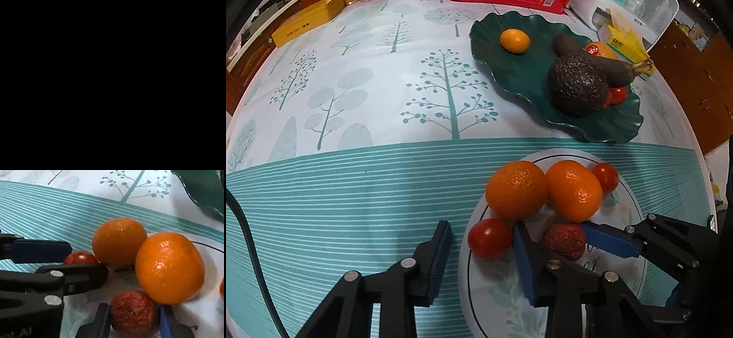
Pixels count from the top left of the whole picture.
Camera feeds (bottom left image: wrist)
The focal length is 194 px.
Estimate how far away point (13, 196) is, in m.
0.25
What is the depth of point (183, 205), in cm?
17.0
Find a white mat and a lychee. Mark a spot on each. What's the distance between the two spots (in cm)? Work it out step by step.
White mat: at (223, 330), depth ≈ 11.4 cm
Lychee: at (133, 314), depth ≈ 10.8 cm
Offset across the image ≈ 6.3 cm
Depth offset = 11.4 - 10.8 = 0.6 cm
Straight-line distance = √(offset across the image² + depth offset²) = √(6.3² + 0.6²) = 6.3 cm
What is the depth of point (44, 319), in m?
0.06
